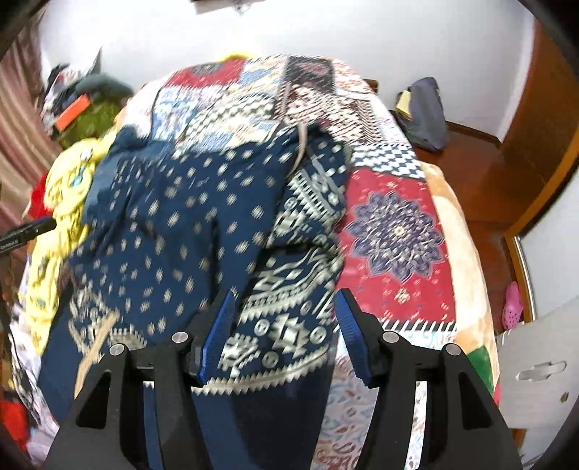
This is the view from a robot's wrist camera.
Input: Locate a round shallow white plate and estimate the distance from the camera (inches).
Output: There isn't a round shallow white plate in this view.
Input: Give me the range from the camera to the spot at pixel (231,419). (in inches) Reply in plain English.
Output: 4.6 in from the camera.
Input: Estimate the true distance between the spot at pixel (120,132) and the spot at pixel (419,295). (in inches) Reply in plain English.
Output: Somewhere around 26.7 in.
